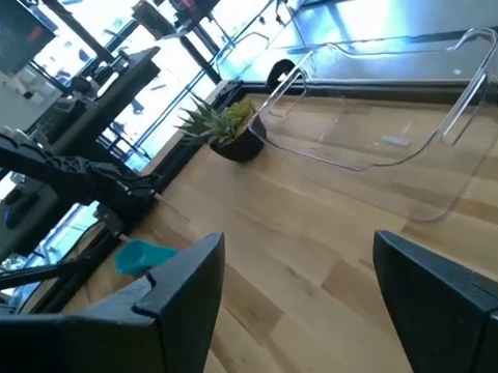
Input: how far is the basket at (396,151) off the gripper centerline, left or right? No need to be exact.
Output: About 15cm right, I think.
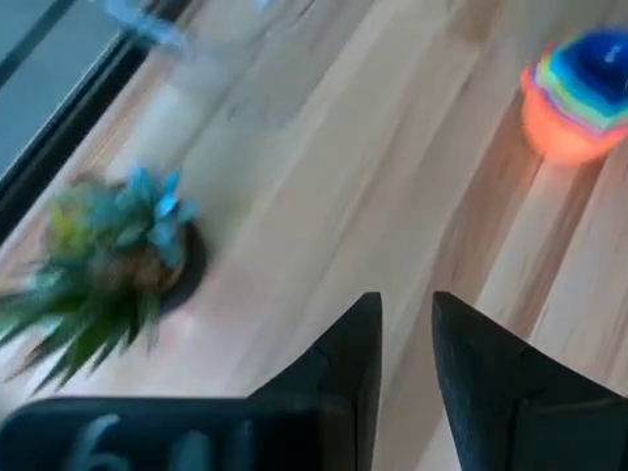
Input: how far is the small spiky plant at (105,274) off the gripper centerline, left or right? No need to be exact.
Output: About 16cm left, I think.
